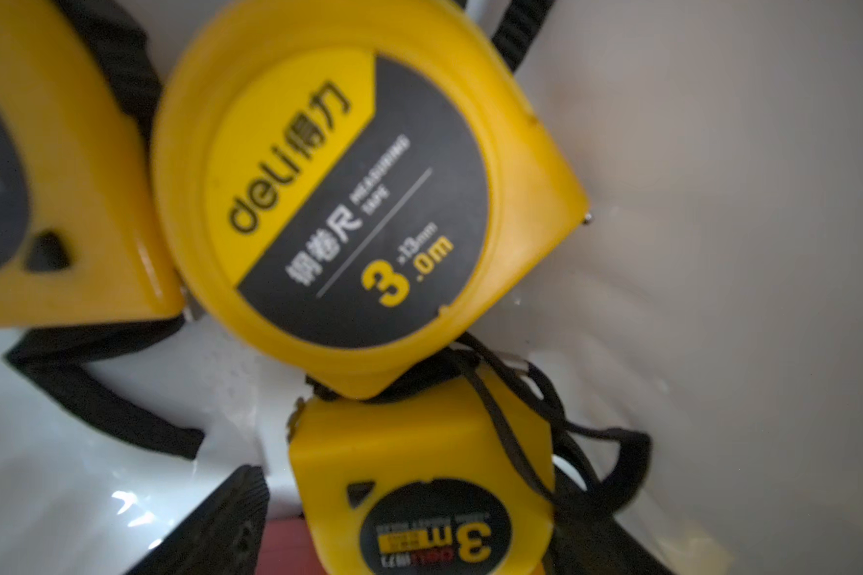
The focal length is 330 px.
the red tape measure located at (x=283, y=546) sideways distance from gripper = left by 4 cm
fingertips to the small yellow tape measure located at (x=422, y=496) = 3 cm
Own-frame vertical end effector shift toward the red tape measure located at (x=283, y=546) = down
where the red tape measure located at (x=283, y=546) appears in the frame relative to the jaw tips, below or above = below
